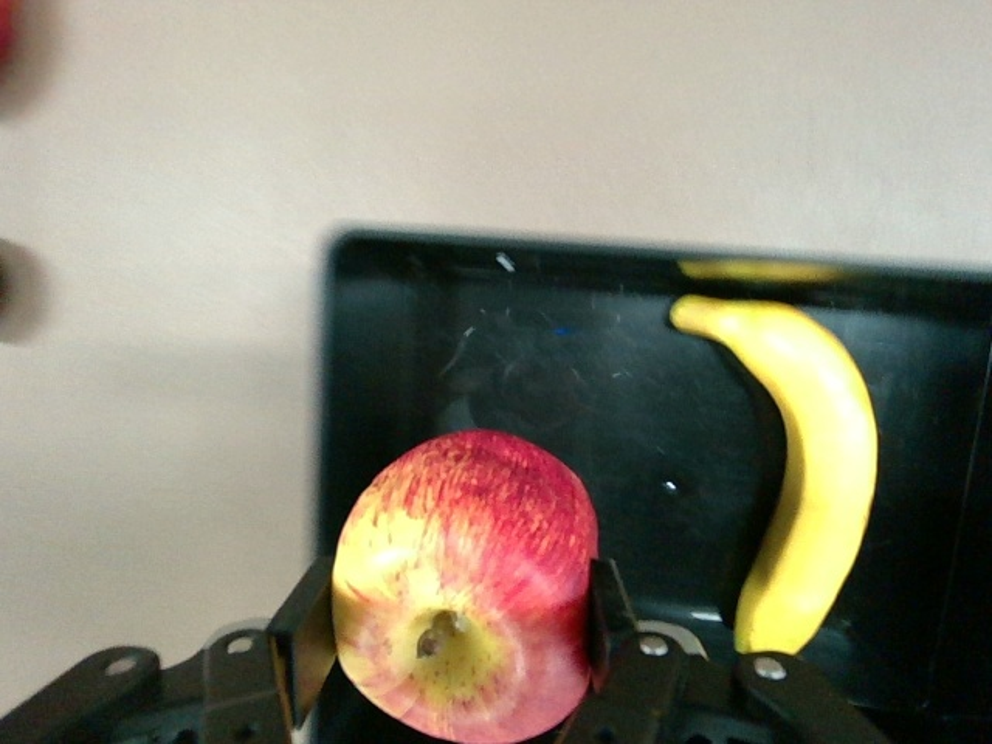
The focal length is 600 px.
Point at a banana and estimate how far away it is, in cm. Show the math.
Location: (800, 363)
Endpoints: (759, 301), (822, 622)
Size in the image = √((822 - 759)² + (622 - 301)²) = 327 px
Physical size ≈ 15.8 cm
Depth = focal length · physical size / size in the image = 600 · 15.8 / 327 = 29.0 cm
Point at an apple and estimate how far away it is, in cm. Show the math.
Location: (467, 546)
Endpoints: (332, 577), (586, 594)
Size in the image = √((586 - 332)² + (594 - 577)²) = 255 px
Physical size ≈ 5.8 cm
Depth = focal length · physical size / size in the image = 600 · 5.8 / 255 = 13.6 cm
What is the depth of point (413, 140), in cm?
32.1
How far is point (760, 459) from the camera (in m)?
0.32
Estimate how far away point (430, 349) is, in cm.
33.2
